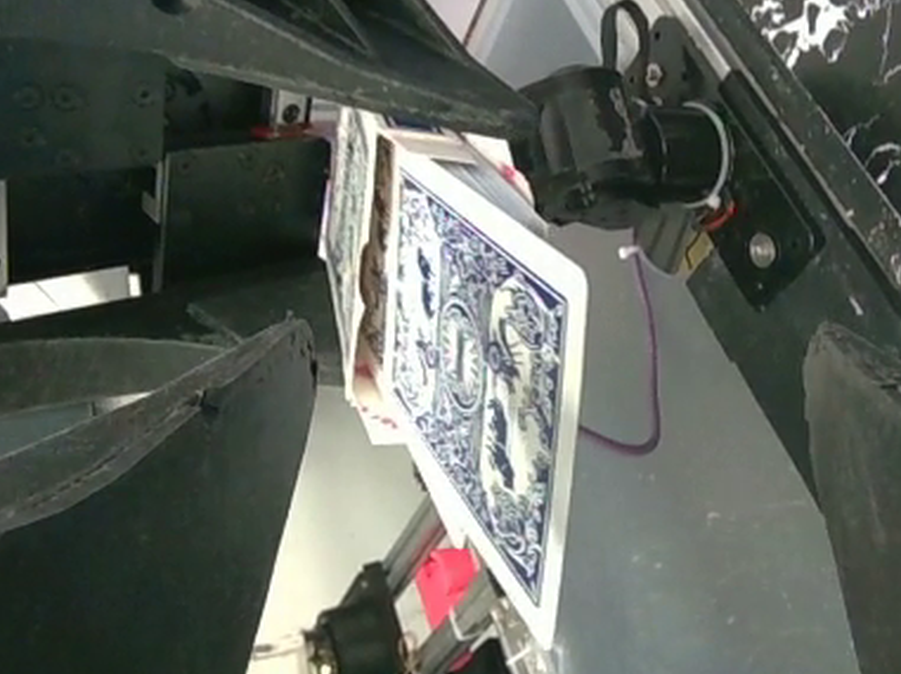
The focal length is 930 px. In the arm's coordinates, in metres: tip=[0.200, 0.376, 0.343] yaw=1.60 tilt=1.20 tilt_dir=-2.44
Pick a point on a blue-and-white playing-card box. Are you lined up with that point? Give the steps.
Blue-and-white playing-card box: at (485, 303)
Spot straight below the gripper: (554, 340)
Error right in the image ≈ -0.016 m
Error up in the image ≈ 0.003 m
Image right, in the arm's axes = (cos(yaw), sin(yaw)) = (cos(1.60), sin(1.60)) = (-0.029, 1.000)
Image up, in the arm's axes = (-sin(yaw), cos(yaw)) = (-1.000, -0.029)
Move = error right * image right + error up * image up = -0.016 * (-0.029, 1.000) + 0.003 * (-1.000, -0.029) = (-0.003, -0.016) m
New position = tip + move = (0.200, 0.376) + (-0.003, -0.016) = (0.197, 0.360) m
Length of the move = sqrt((-0.003)^2 + (-0.016)^2) = 0.016 m
Lined up (within 0.02 m)? 0.016 < 0.02, so yes
